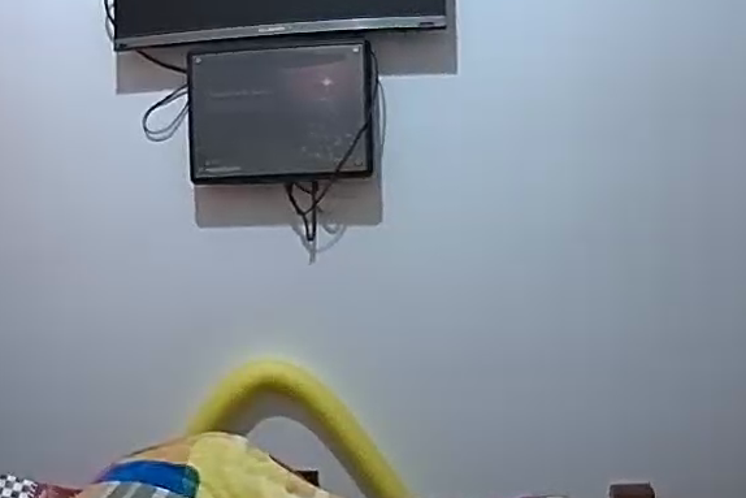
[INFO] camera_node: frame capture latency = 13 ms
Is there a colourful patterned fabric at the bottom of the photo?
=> Yes, there is a multicoloured fabric along the bottom.
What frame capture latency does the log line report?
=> 13 ms
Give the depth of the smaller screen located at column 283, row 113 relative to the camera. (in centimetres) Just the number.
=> 159
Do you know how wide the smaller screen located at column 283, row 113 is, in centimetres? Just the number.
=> 40
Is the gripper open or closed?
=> The gripper can't be seen in this photo, so there is no way to tell.
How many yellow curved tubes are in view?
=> Just one.
